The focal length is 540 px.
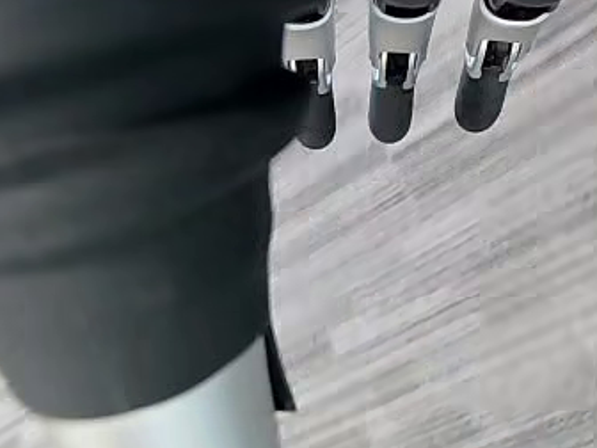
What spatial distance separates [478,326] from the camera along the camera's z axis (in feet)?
1.96

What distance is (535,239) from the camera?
560 mm

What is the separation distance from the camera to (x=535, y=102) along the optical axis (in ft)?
1.81

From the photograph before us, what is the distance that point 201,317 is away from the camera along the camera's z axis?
6.7cm

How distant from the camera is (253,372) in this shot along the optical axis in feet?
0.25

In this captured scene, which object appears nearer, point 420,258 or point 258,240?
point 258,240

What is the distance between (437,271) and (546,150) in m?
0.18

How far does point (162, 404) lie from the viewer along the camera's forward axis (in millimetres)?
68

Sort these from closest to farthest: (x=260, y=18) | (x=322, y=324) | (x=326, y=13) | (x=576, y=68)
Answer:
(x=260, y=18), (x=326, y=13), (x=576, y=68), (x=322, y=324)

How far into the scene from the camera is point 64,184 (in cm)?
5.4

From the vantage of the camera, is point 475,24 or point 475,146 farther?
point 475,146

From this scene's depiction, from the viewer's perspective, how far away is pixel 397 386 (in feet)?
2.15

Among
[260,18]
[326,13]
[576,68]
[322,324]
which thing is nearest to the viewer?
[260,18]

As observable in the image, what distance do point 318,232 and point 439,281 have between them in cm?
17.2

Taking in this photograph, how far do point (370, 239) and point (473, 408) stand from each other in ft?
0.73

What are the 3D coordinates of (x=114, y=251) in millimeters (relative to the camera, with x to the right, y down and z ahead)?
(-19, 3, 60)

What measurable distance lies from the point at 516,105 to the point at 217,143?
57.2 centimetres

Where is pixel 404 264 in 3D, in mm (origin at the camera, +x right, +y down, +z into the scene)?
(128, 48, 643)

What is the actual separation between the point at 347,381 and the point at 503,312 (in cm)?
22.1

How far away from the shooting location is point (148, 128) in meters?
0.05

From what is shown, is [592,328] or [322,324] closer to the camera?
[592,328]

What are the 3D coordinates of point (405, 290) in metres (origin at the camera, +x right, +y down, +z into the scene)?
(0.130, 0.080, 0.643)
